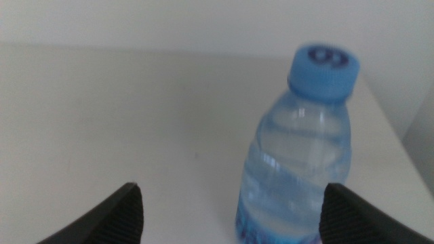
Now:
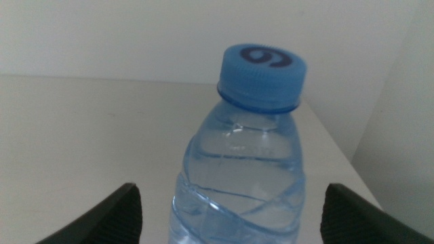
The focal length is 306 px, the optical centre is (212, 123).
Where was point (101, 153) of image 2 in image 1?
[176, 122]
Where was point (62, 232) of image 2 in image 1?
on the gripper
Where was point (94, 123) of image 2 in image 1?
[168, 96]
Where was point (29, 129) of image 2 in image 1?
[117, 100]
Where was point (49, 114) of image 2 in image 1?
[131, 87]
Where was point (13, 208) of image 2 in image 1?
[115, 162]
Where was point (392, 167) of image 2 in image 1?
out of view
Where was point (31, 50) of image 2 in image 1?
[113, 30]
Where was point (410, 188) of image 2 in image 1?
out of view
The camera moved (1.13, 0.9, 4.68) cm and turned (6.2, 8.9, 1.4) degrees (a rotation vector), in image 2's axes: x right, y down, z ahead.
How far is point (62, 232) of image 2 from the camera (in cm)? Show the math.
In image 1: it moves with the camera, so can't triangulate
Depth ≈ 8.1 cm
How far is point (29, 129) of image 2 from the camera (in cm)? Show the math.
In image 1: (117, 100)
Lens distortion: small
Corrected for the turn = (117, 100) rotated by (-6.2, -8.9, -1.4) degrees = (62, 136)
Shift in x = 62 - 29 = 33 px
Pixels from centre = 62 - 212 = -150 px
Depth = (focal length × move right - pixels from centre × move ahead) / shift = (306 × 1.13 - (-150) × 4.68) / 33 = (345.78 - (-702)) / 33 = 1047.78 / 33 = 31.8 cm
